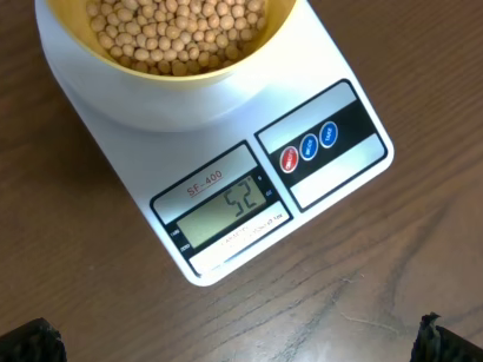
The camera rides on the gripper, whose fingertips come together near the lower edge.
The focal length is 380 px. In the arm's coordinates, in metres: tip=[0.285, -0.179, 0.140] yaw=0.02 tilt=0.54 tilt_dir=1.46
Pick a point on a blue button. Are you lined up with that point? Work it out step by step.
Blue button: pixel (329, 131)
Spot straight below the gripper: (219, 284)
Error right in the picture ≈ 0.064 m
Error up in the picture ≈ 0.093 m
Picture right, in the arm's axes = (cos(yaw), sin(yaw)) = (cos(0.02), sin(0.02)) = (1.000, 0.020)
Picture up, in the arm's axes = (-sin(yaw), cos(yaw)) = (-0.020, 1.000)
Move = error right · picture right + error up · picture up = 0.064 · (1.000, 0.020) + 0.093 · (-0.020, 1.000) = (0.062, 0.094) m
Target = tip + move = (0.285, -0.179) + (0.062, 0.094) = (0.347, -0.085) m
Distance to move = √(0.062² + 0.094²) = 0.113 m
Lined up (within 0.02 m)? 0.113 ≥ 0.02, so no
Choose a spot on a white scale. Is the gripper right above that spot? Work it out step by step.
White scale: pixel (230, 182)
Spot straight below the gripper: (219, 284)
Error right in the picture ≈ 0.005 m
Error up in the picture ≈ 0.061 m
Picture right, in the arm's axes = (cos(yaw), sin(yaw)) = (cos(0.02), sin(0.02)) = (1.000, 0.020)
Picture up, in the arm's axes = (-sin(yaw), cos(yaw)) = (-0.020, 1.000)
Move = error right · picture right + error up · picture up = 0.005 · (1.000, 0.020) + 0.061 · (-0.020, 1.000) = (0.004, 0.061) m
Target = tip + move = (0.285, -0.179) + (0.004, 0.061) = (0.289, -0.118) m
Distance to move = √(0.004² + 0.061²) = 0.061 m
Lined up (within 0.02 m)? 0.061 ≥ 0.02, so no
